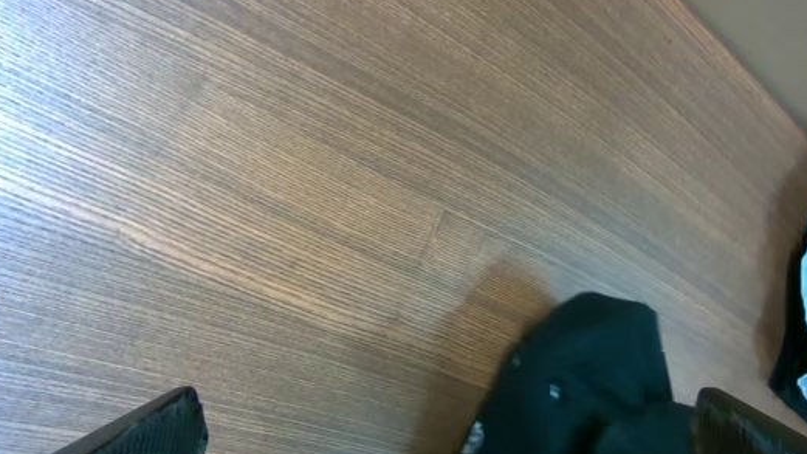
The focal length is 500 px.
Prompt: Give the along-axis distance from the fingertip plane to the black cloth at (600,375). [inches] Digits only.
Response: 7.9

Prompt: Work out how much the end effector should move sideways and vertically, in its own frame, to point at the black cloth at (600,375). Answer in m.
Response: 0.103 right / 0.168 down

